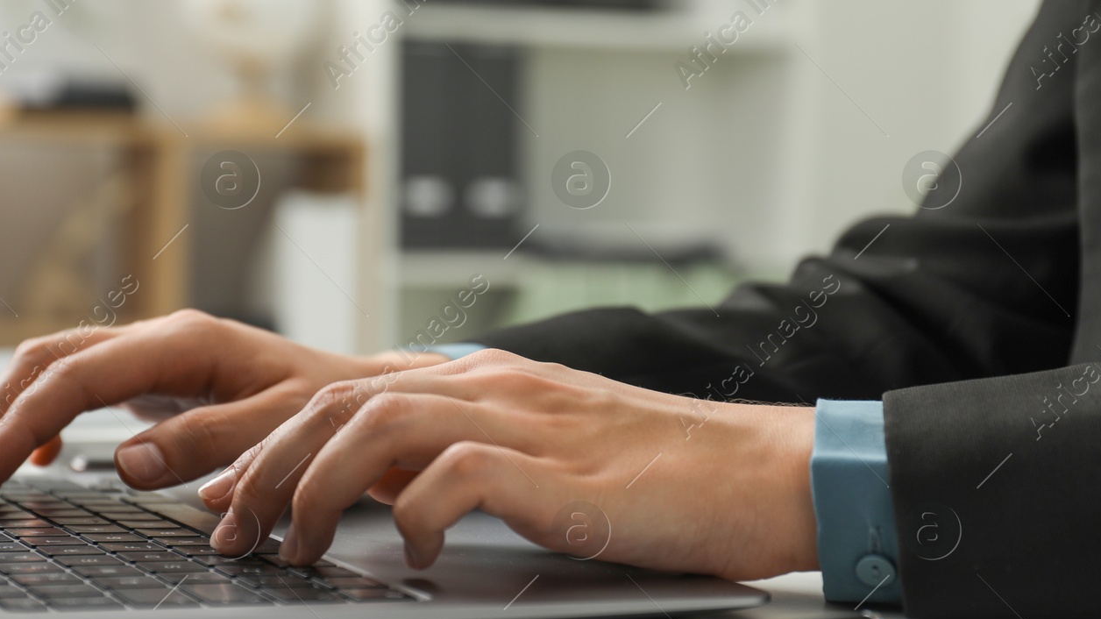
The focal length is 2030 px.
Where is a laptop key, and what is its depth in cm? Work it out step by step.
Position in the image: (155, 598)
Edge pixels: (115, 594), (195, 601)
Size in the image = √((195 - 115)² + (601 - 594)²) = 80 px
Real size ≈ 2.2 cm
Depth = focal length × real size / size in the image = 2030 × 2.2 / 80 = 55.8 cm
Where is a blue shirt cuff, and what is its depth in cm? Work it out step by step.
Position in the image: (854, 504)
Edge pixels: (844, 401), (863, 601)
Size in the image = √((863 - 844)² + (601 - 401)²) = 201 px
Real size ≈ 6.1 cm
Depth = focal length × real size / size in the image = 2030 × 6.1 / 201 = 61.6 cm
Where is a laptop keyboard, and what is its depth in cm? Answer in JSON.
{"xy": [115, 556], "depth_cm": 60.3}
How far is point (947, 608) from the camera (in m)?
0.602
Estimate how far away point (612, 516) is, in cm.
60.9
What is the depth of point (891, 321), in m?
0.857
